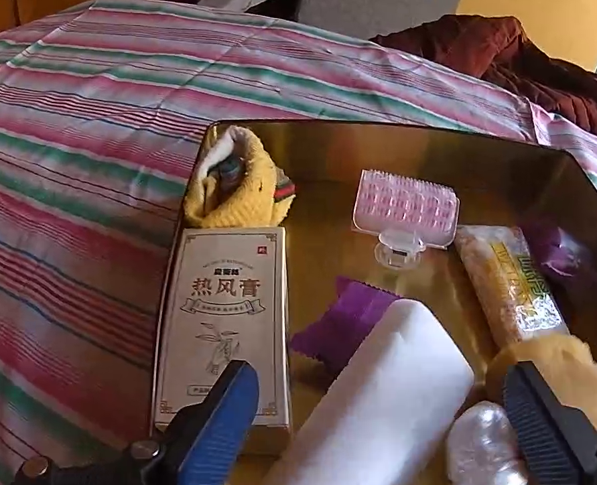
Operator: What's the z-distance of the spot at (429, 150) from the camera?
Robot: 0.280 metres.
Operator: Give an estimate of the distance between the spot at (291, 116) and the spot at (451, 437).
Robot: 0.291 metres.
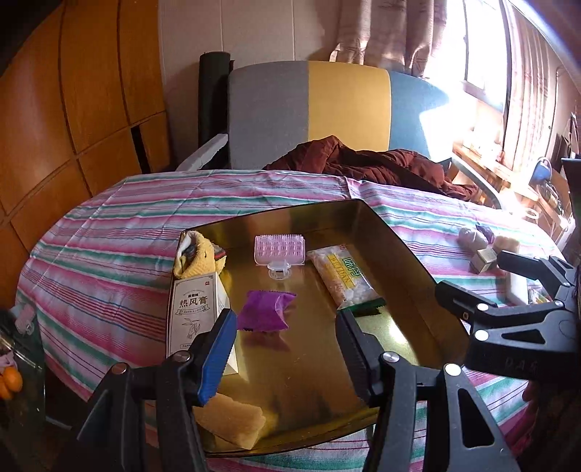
Operator: What's the z-distance of the spot at (143, 243) from the camera?
Robot: 0.357 metres.
Operator: Give an estimate of the distance between the spot at (380, 312) and the spot at (284, 85).
Robot: 0.994 metres.
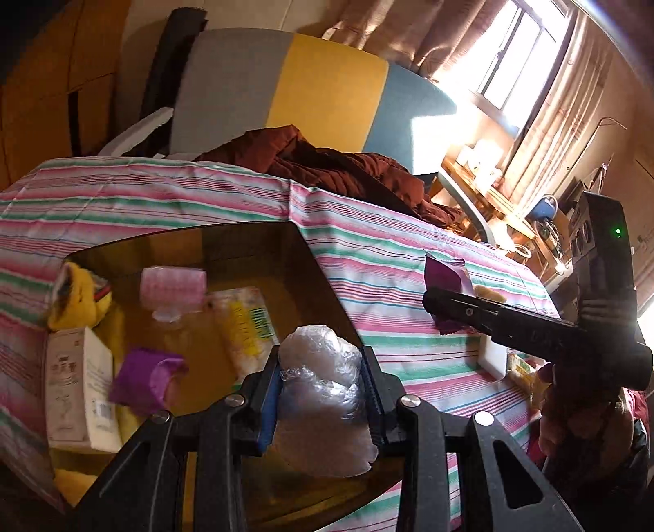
Operator: What's the z-distance of the spot at (265, 325) from the camera?
Robot: 0.225 metres.
Operator: Give an estimate of the distance between the spot at (142, 215) and the spot at (265, 325).
Robot: 0.256 metres.
